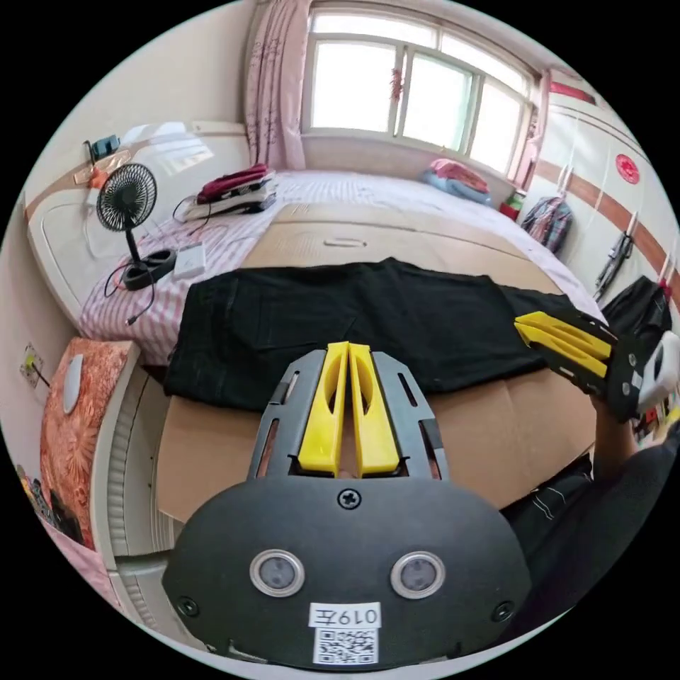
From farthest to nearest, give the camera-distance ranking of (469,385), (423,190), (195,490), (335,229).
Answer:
(423,190) → (335,229) → (469,385) → (195,490)

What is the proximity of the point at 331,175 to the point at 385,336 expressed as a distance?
2.839m

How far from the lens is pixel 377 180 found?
209.3 centimetres

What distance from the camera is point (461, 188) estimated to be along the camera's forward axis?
2084 millimetres

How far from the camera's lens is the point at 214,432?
1.002ft

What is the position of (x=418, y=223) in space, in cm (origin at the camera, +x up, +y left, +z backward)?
(71.6, -44.2, -98.0)

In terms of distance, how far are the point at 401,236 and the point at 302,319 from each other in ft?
2.302

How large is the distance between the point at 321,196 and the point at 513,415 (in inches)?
70.40

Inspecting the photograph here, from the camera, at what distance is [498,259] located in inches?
33.29

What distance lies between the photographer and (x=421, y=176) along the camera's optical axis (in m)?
2.528

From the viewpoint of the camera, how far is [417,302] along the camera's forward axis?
0.513 metres

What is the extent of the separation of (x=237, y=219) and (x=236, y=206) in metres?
0.179

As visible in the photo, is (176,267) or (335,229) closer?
(176,267)

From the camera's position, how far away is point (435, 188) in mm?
2279

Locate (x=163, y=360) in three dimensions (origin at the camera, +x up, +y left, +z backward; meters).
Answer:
(-0.056, 0.747, -0.629)

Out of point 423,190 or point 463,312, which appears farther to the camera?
point 423,190

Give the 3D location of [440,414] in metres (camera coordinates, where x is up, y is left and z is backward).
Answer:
(-0.133, -0.196, -0.355)

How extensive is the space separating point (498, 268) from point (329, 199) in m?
1.264

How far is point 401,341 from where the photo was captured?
0.435 m

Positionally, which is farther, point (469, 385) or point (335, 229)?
point (335, 229)

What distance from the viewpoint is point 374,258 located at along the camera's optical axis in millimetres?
674

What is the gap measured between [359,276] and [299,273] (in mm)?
170

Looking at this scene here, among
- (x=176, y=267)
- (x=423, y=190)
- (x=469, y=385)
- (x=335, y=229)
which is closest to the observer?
(x=469, y=385)
